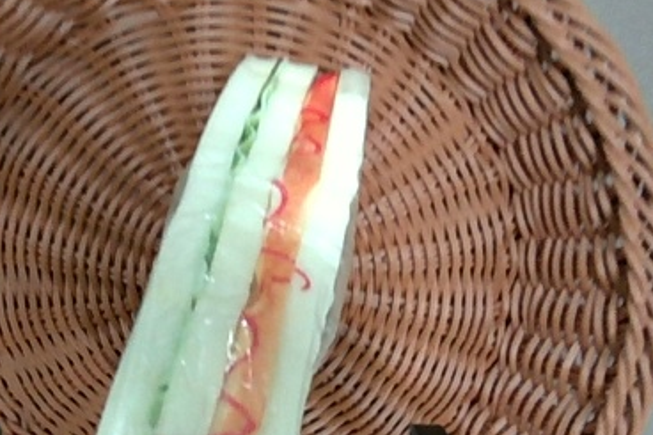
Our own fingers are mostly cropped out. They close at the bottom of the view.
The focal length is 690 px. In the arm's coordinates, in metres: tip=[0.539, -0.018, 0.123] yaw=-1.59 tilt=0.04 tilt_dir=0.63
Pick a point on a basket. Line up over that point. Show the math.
Basket: at (22, 96)
Spot straight below the gripper: (211, 433)
Gap right in the picture: about -0.083 m
Gap up in the picture: about 0.083 m
Picture right, in the arm's axes = (cos(yaw), sin(yaw)) = (cos(-1.59), sin(-1.59)) = (-0.019, -1.000)
Picture up, in the arm's axes = (-sin(yaw), cos(yaw)) = (1.000, -0.019)
Move = gap right * picture right + gap up * picture up = -0.083 * (-0.019, -1.000) + 0.083 * (1.000, -0.019) = (0.085, 0.081) m
New position = tip + move = (0.539, -0.018) + (0.085, 0.081) = (0.624, 0.063) m
Distance to move = sqrt(0.085^2 + 0.081^2) = 0.117 m
Lined up before the move (within 0.02 m)? 0.117 >= 0.02, so no
